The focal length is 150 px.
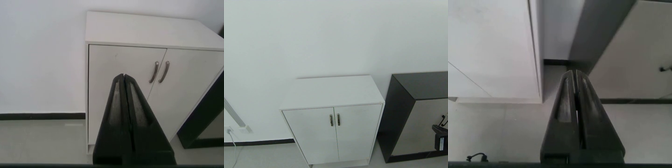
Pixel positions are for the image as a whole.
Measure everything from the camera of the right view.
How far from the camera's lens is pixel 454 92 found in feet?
2.46

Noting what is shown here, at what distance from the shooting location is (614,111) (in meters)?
0.96

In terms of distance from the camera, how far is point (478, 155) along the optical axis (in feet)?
2.75

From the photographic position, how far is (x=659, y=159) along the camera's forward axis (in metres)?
0.90

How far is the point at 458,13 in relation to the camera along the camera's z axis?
0.32 meters
